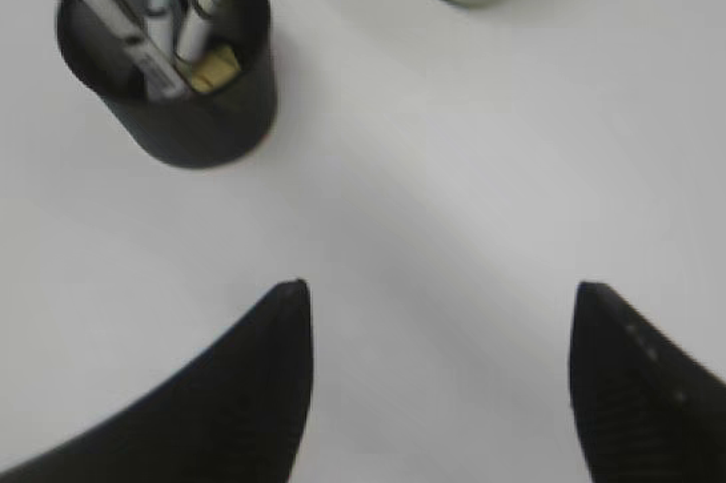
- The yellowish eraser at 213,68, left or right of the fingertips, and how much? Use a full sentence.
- The off-center distance of the yellowish eraser at 213,68 from the gripper centerline is 10.9 cm left.
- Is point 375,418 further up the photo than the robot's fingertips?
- No.
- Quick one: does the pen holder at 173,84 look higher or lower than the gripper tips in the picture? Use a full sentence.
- The pen holder at 173,84 is higher in the picture.
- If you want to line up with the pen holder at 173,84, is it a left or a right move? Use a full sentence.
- The side of the gripper that the pen holder at 173,84 is on is the left.
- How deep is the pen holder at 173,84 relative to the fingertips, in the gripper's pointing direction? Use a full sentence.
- The fingertips would draw level with the pen holder at 173,84 after a forward move of 18.9 cm.
